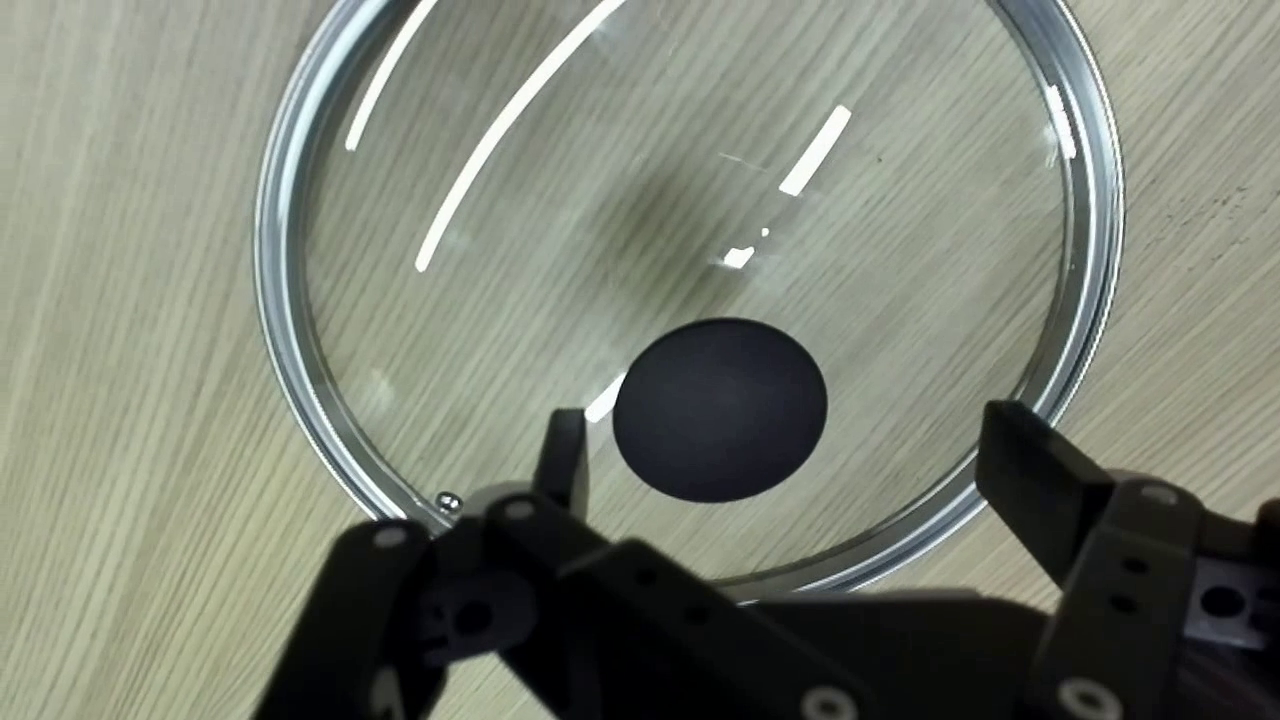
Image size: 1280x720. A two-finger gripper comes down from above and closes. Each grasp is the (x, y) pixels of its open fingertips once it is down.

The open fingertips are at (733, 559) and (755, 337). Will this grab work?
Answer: No

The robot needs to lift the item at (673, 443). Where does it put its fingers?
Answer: [[579, 400], [838, 331]]

